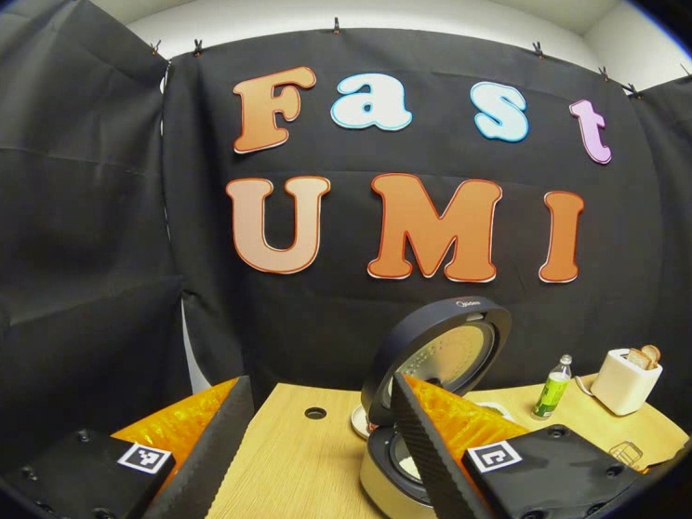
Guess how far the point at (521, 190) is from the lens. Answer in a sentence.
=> The point at (521, 190) is at a depth of 75.2 centimeters.
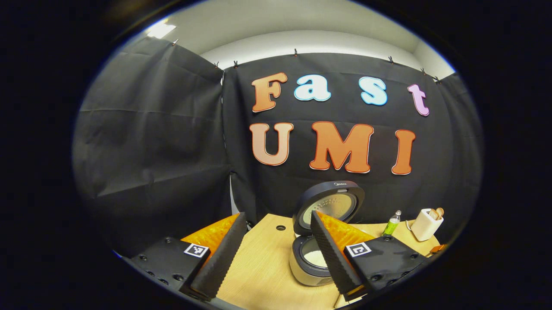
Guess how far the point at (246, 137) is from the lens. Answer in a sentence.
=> The point at (246, 137) is at a depth of 107.8 centimeters.
